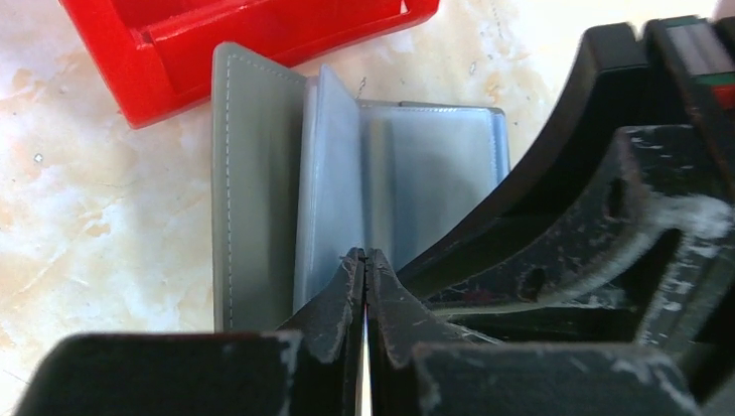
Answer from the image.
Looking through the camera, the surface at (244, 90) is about 13 cm away.
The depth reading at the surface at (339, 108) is 16 cm.
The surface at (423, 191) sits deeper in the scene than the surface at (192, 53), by 6 cm.
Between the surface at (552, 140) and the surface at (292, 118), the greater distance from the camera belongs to the surface at (292, 118).
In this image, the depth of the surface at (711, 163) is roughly 7 cm.
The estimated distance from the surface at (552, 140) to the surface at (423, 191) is 8 cm.
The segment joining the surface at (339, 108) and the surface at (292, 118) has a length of 2 cm.
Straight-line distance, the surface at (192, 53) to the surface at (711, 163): 12 cm.
